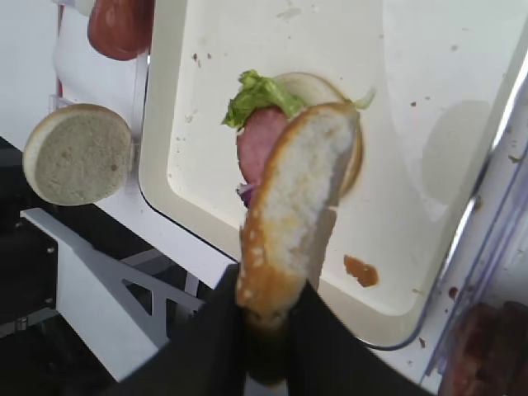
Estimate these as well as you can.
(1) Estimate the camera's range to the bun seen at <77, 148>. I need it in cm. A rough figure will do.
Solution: 34
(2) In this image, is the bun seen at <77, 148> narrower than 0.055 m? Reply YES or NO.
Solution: NO
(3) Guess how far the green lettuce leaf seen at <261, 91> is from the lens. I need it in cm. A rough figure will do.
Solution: 24
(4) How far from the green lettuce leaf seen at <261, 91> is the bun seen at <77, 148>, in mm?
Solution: 186
